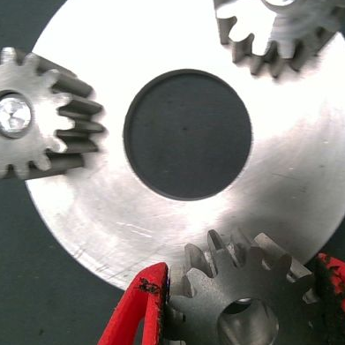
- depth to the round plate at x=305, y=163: 12.6 centimeters
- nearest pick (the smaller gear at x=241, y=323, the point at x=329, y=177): the smaller gear at x=241, y=323
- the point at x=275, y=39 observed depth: 9.9 centimeters
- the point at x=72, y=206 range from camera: 14.0 centimeters
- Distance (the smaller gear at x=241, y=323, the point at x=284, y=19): 8.9 centimeters
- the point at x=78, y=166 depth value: 13.3 centimeters
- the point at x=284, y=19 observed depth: 9.8 centimeters
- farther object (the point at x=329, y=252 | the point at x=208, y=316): the point at x=329, y=252
